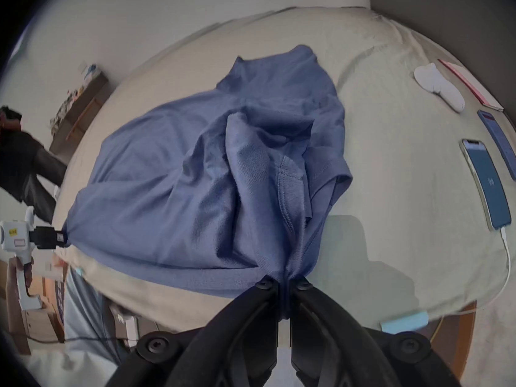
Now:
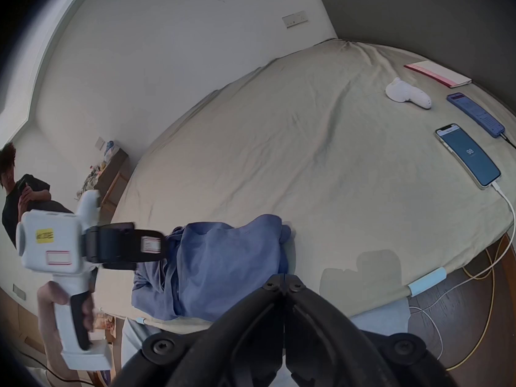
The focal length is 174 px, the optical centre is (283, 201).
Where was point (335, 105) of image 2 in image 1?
[349, 63]
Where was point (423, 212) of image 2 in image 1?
[427, 235]
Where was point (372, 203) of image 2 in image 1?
[370, 201]
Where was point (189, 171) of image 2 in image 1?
[154, 103]
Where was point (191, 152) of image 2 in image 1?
[165, 81]
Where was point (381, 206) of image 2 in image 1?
[380, 209]
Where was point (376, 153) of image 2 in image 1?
[390, 135]
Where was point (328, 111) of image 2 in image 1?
[339, 67]
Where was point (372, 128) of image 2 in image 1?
[390, 104]
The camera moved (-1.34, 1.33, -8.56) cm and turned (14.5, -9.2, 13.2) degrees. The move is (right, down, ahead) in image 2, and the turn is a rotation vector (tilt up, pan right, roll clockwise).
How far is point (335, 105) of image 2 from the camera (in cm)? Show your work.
Match in image 1: (349, 63)
Lens distortion: too large to triangulate
Depth by eye ≈ 39.6 cm
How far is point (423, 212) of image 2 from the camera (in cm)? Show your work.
Match in image 1: (427, 235)
Lens distortion: too large to triangulate
Depth by eye ≈ 19.1 cm
